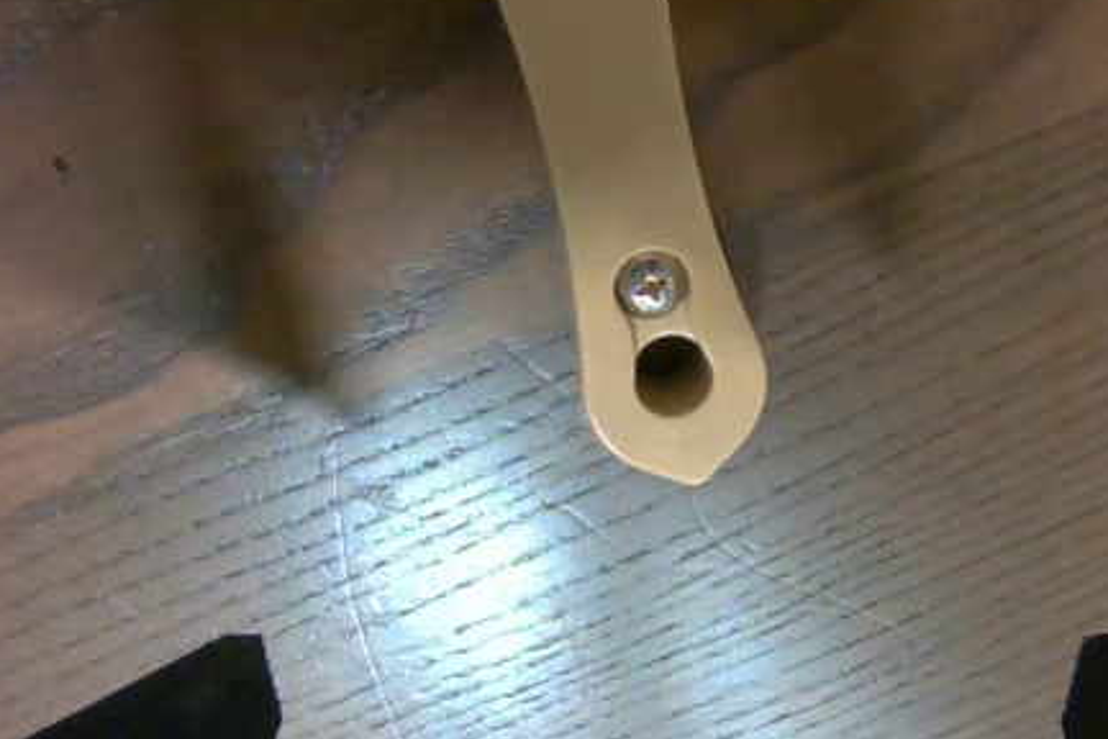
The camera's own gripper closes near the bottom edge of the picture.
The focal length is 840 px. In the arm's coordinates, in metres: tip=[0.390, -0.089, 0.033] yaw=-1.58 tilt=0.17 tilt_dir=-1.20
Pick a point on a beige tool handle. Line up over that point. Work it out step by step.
Beige tool handle: pixel (675, 381)
Spot straight below the gripper: (622, 518)
Gap right in the image ≈ 0.006 m
Gap up in the image ≈ 0.028 m
Image right, in the arm's axes = (cos(yaw), sin(yaw)) = (cos(-1.58), sin(-1.58)) = (-0.009, -1.000)
Image up, in the arm's axes = (-sin(yaw), cos(yaw)) = (1.000, -0.009)
Move = gap right × image right + gap up × image up = 0.006 × (-0.009, -1.000) + 0.028 × (1.000, -0.009) = (0.028, -0.006) m
New position = tip + move = (0.390, -0.089) + (0.028, -0.006) = (0.418, -0.095) m
Length of the move = √(0.028² + (-0.006)²) = 0.029 m
Lined up before the move (within 0.02 m)? 0.029 ≥ 0.02, so no
